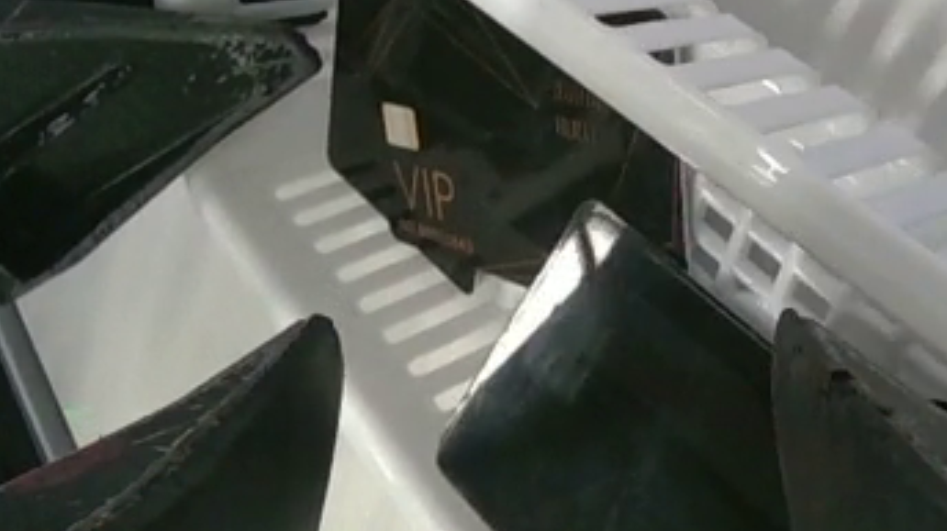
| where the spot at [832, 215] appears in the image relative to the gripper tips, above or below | above |
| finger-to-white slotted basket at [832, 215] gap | 52 mm |
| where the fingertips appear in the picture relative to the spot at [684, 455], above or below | above |
